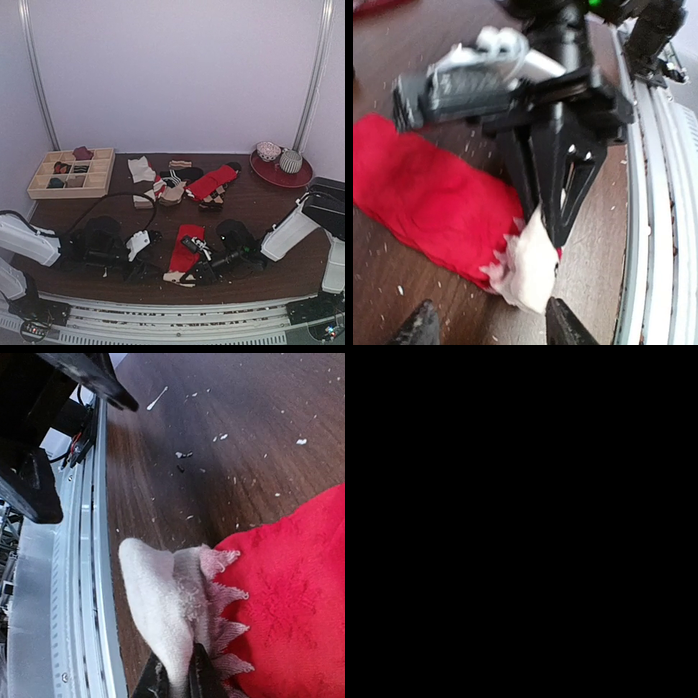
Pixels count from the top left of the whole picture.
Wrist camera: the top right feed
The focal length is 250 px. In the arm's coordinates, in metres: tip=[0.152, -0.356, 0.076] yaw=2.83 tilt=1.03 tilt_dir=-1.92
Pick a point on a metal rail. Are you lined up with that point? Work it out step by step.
Metal rail: pixel (660, 221)
Spot straight below the gripper: (487, 318)
Error right in the picture ~ 0.160 m
Error up in the picture ~ 0.070 m
Picture right, in the arm's axes = (cos(yaw), sin(yaw)) = (cos(2.83), sin(2.83)) = (-0.952, 0.307)
Picture up, in the arm's axes = (-sin(yaw), cos(yaw)) = (-0.307, -0.952)
Move = error right * picture right + error up * picture up = 0.160 * (-0.952, 0.307) + 0.070 * (-0.307, -0.952) = (-0.174, -0.018) m
Goal = tip + move = (0.152, -0.356) + (-0.174, -0.018) = (-0.022, -0.374) m
Distance to move = sqrt((-0.174)**2 + (-0.018)**2) = 0.175 m
Lined up (within 0.02 m)? 0.175 >= 0.02, so no
